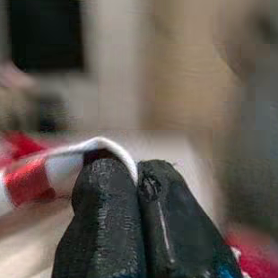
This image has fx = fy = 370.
**Question:** Is it the case that the surface at (86, 169) is closer to the camera than the surface at (173, 237)? (yes/no)
**Answer:** No

**Question:** Estimate the distance from the camera to the surface at (100, 156). In inches, please. Leave out the unit.
**Answer:** 4.1

**Question:** What is the Euclidean distance between the surface at (173, 237) and the surface at (123, 223)? In inches, please. Leave out the unit.
**Answer:** 0.4

**Question:** Distance of the surface at (145, 199) from the lens? In inches, please. Leave out the unit.
**Answer:** 2.9

**Question:** farther from camera: the surface at (123, 223) than the surface at (248, 73)? (yes/no)
**Answer:** No

**Question:** Is the surface at (104, 235) more distant from the camera than 1 in? (yes/no)
**Answer:** Yes

